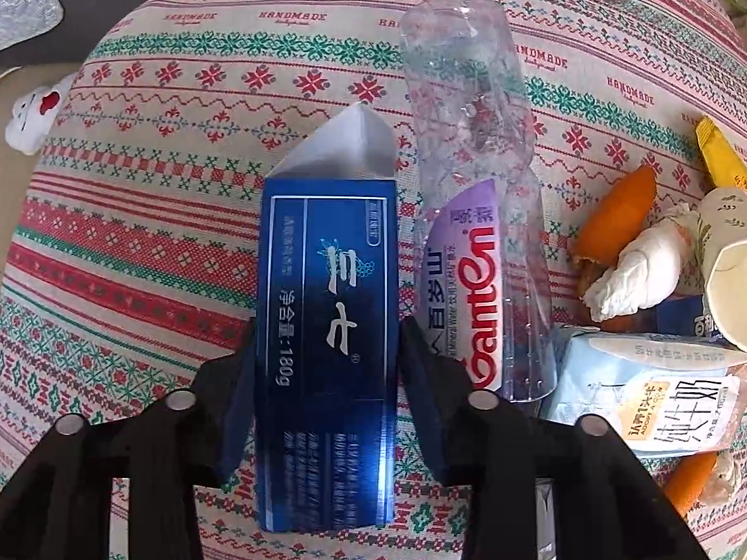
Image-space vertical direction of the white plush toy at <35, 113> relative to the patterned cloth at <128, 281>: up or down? up
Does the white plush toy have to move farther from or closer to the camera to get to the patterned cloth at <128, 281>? closer
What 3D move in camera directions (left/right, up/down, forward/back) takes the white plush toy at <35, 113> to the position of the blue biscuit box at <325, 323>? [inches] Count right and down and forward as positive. [+18.4, +8.4, -13.4]
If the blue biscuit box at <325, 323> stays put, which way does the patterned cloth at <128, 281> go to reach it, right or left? right
